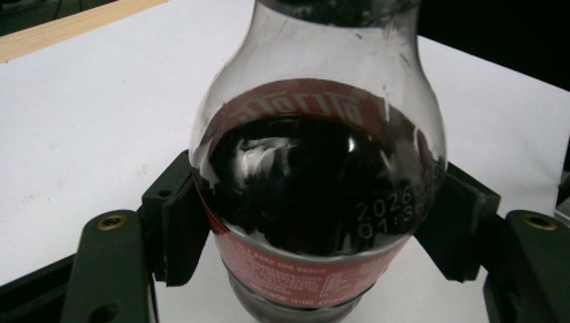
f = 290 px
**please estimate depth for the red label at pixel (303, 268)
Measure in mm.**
69 mm.

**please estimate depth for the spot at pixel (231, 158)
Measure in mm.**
70 mm.

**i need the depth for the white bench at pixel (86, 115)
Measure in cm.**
25.4 cm.

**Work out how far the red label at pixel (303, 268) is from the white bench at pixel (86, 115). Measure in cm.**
26.5 cm.

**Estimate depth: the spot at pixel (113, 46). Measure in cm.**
32.0 cm.

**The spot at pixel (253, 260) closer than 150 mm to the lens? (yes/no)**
Yes.

